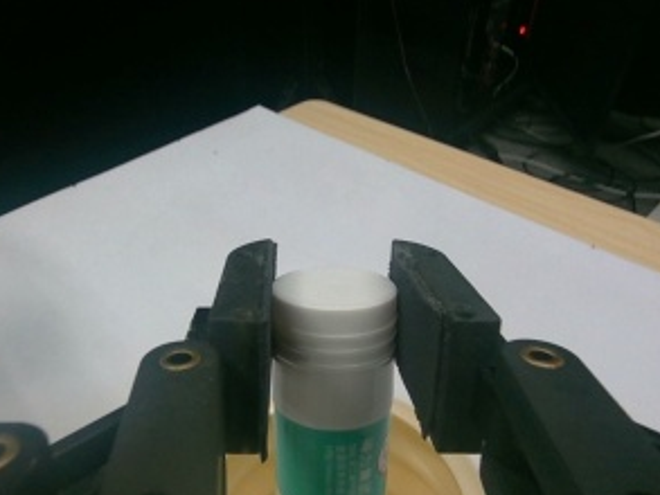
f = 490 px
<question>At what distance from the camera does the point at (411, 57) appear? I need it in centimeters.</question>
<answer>~144 centimeters</answer>
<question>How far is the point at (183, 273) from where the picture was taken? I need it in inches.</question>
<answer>~15 inches</answer>
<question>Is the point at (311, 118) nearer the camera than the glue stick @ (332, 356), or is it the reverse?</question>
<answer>The glue stick @ (332, 356)</answer>
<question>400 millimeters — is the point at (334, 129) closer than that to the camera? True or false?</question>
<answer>False</answer>
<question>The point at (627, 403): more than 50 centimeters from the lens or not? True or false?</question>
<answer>False</answer>
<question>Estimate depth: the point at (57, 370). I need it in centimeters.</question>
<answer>~30 centimeters</answer>
